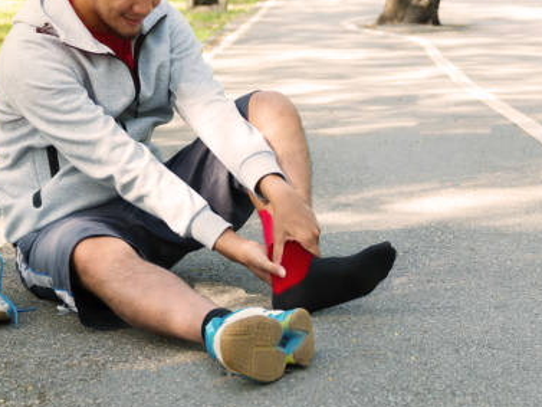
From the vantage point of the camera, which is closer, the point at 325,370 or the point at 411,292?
the point at 325,370

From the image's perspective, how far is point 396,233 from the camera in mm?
4953

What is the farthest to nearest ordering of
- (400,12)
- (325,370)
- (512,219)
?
(400,12) → (512,219) → (325,370)

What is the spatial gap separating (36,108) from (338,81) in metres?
6.91

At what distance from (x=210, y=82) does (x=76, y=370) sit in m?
1.23

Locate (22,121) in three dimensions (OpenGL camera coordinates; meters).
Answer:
(-0.87, 0.29, -3.85)

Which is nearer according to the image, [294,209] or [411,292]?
[294,209]

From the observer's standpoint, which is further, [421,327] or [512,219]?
[512,219]

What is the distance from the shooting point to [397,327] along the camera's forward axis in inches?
145

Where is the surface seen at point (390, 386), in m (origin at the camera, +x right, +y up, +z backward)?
(0.35, -0.53, -3.17)

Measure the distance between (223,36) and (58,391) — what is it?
12237 millimetres

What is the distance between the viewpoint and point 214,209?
4.01 meters

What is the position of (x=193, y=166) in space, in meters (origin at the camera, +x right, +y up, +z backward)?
(-0.29, 0.14, -4.05)

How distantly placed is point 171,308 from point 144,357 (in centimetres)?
22

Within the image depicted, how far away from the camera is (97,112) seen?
11.9 ft

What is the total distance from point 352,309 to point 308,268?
1.25 feet

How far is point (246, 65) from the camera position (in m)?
11.6

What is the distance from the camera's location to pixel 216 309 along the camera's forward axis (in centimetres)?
329

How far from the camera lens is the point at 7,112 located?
385cm

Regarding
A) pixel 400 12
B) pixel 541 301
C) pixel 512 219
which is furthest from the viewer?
pixel 400 12

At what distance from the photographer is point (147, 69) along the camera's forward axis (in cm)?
391

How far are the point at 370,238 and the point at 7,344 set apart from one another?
183 cm

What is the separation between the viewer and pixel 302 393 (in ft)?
10.3
